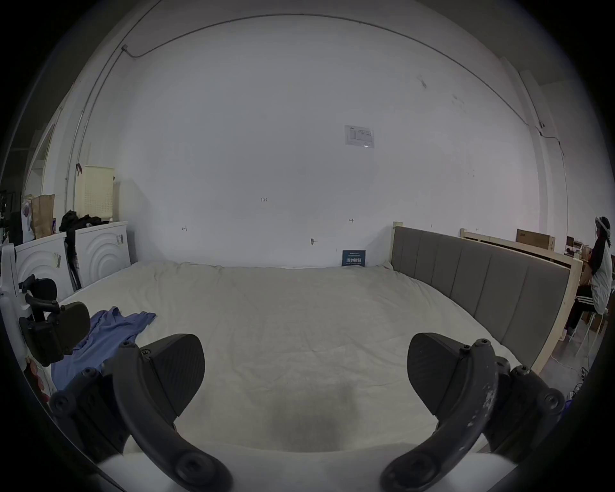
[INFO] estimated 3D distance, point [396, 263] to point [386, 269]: 8 cm
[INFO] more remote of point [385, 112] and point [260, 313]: point [385, 112]
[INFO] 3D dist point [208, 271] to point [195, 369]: 112 cm
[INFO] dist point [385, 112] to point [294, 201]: 105 cm
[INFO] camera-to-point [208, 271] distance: 103 cm
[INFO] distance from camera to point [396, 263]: 113 cm
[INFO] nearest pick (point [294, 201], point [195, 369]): point [195, 369]
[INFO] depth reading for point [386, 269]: 116 cm
